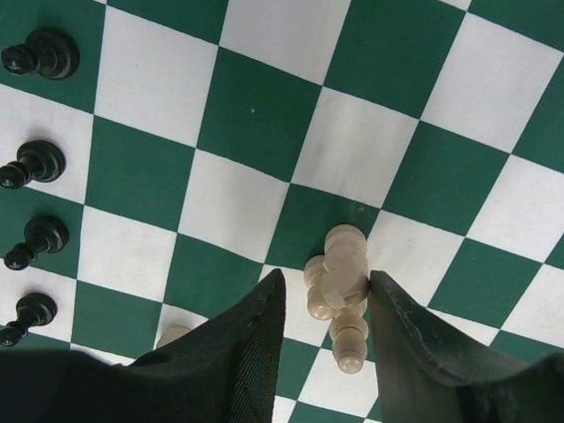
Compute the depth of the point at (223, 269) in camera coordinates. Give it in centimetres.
Estimated at 18.4cm.

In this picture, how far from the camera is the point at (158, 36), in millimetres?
It's about 149mm away.

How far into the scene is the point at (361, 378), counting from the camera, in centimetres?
The depth is 20.2cm.

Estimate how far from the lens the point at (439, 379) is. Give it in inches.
I'd say 2.0in.

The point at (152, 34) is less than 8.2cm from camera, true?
Nope

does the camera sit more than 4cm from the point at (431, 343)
Yep

